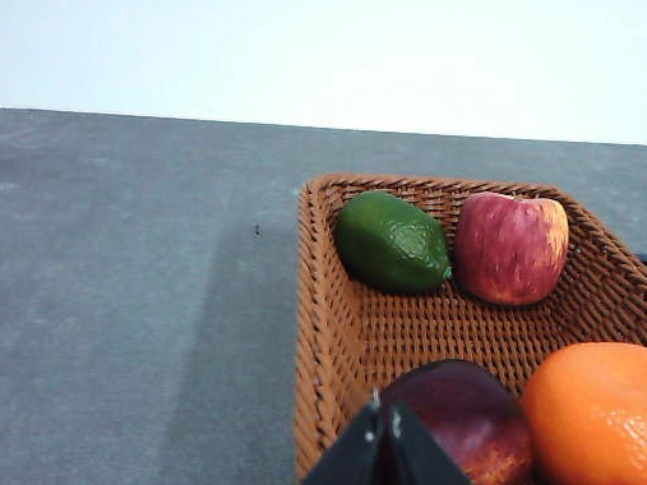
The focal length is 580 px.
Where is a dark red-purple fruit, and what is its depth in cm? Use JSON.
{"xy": [466, 425], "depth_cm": 20.5}
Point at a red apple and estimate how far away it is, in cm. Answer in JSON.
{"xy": [511, 246], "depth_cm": 33.9}
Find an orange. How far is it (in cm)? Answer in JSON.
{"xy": [619, 423], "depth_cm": 21.5}
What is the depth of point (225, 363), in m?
0.321
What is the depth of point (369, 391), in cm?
29.8
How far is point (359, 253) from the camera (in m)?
0.365
